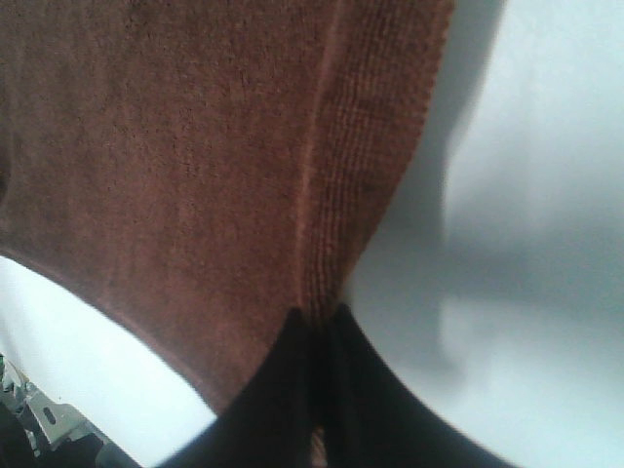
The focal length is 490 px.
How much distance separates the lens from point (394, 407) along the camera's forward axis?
0.075 meters

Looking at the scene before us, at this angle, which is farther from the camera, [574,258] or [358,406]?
[574,258]

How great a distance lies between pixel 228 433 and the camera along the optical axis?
2.72 inches

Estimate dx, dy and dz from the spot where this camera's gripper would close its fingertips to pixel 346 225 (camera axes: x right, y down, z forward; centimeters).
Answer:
(0.8, -2.9, 0.1)

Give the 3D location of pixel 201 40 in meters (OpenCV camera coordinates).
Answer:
(-0.032, -0.051, 0.142)

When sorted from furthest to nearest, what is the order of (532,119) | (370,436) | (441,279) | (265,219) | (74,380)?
1. (74,380)
2. (265,219)
3. (441,279)
4. (532,119)
5. (370,436)

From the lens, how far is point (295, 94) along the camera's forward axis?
0.420ft

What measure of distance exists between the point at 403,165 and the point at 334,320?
0.039 meters

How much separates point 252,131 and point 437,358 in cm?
8.2

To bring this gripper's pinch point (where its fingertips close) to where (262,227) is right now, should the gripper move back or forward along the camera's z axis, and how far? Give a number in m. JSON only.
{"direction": "forward", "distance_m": 0.026}

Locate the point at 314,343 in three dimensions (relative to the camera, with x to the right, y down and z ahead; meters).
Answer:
(0.000, 0.026, 0.100)

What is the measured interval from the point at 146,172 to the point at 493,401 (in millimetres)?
136

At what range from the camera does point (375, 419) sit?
7.2cm

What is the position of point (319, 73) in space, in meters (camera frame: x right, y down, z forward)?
(0.002, -0.035, 0.121)

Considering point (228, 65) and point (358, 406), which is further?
point (228, 65)

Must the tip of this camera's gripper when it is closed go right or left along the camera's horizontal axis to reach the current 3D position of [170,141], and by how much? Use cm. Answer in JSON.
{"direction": "left", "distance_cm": 4.8}

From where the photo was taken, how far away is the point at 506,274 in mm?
112

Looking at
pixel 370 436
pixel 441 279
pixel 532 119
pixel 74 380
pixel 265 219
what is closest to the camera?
pixel 370 436

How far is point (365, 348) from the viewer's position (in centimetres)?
9.5

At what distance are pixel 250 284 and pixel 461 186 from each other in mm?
76

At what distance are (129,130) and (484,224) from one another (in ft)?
0.429

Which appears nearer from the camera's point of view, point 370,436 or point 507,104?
point 370,436

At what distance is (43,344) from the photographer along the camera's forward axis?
39.6 centimetres

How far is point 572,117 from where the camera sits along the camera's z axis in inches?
3.58

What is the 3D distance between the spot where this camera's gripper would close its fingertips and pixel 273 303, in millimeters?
33

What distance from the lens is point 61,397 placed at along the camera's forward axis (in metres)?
0.420

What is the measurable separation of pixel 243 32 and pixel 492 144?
0.072 meters
